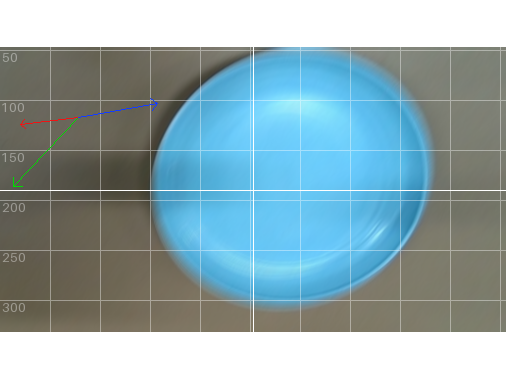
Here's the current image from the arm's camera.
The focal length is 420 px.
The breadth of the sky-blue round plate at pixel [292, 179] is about twenty centimetres.
